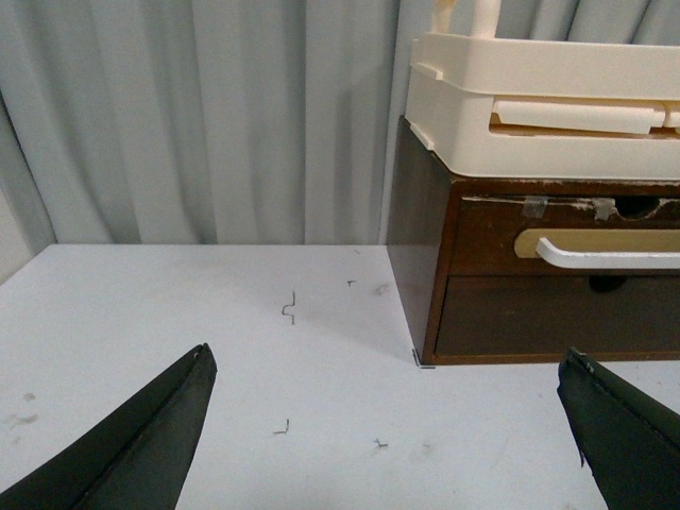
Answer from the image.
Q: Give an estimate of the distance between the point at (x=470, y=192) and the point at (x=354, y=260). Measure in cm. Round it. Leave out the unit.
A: 32
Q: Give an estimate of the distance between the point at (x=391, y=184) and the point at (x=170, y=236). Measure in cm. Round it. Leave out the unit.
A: 35
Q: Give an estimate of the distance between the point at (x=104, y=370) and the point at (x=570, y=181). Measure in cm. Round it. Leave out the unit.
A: 49
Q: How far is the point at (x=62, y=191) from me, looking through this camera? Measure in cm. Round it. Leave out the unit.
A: 62
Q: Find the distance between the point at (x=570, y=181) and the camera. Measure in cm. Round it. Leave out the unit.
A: 35
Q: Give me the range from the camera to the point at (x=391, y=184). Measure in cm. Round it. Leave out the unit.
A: 64
